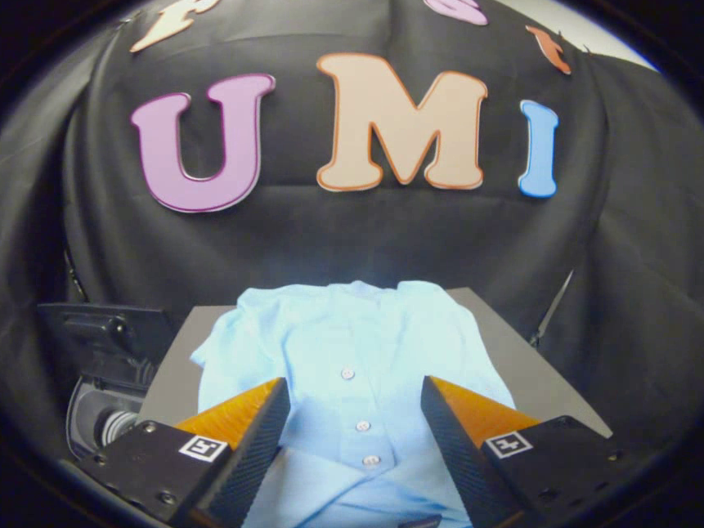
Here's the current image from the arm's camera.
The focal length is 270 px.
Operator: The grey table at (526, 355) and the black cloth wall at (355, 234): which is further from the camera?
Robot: the black cloth wall
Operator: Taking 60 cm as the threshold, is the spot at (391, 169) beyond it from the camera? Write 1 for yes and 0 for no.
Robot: 0
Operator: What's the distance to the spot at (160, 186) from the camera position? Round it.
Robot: approximately 42 cm
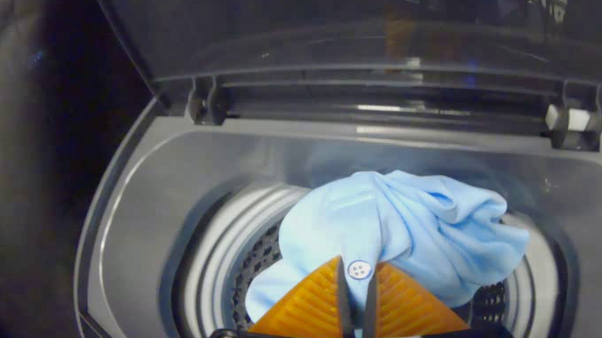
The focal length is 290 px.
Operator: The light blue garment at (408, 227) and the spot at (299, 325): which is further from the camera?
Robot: the light blue garment at (408, 227)
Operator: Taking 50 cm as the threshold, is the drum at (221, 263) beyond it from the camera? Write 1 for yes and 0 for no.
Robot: 0
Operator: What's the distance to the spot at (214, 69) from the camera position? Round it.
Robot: approximately 17 cm
